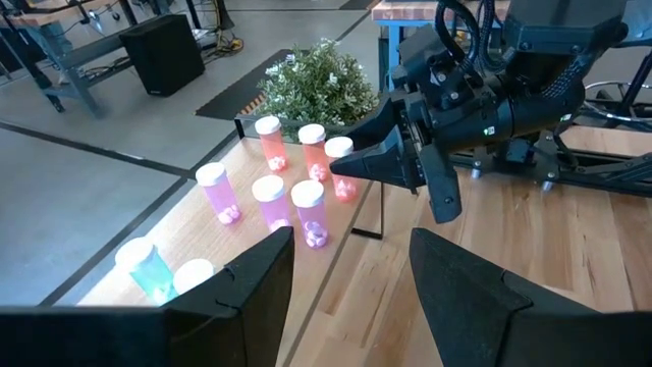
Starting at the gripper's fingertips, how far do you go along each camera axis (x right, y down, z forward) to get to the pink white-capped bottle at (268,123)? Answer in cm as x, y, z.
-7.5, -8.7, 25.0
